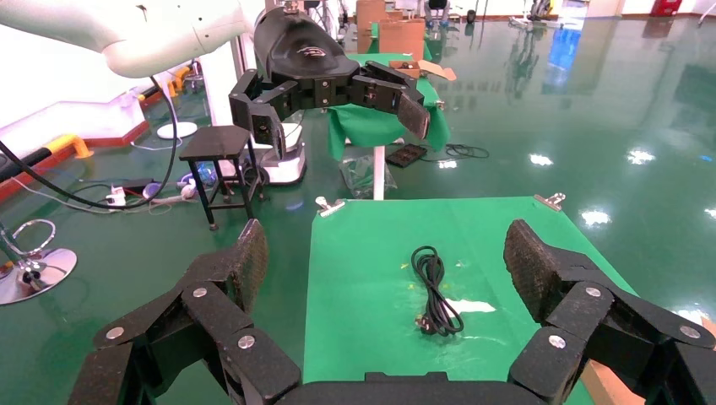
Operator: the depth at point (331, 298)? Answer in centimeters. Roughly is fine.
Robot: 66 centimeters
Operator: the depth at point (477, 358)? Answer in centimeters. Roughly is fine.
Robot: 56 centimeters
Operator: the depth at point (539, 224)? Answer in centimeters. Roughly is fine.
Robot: 84 centimeters
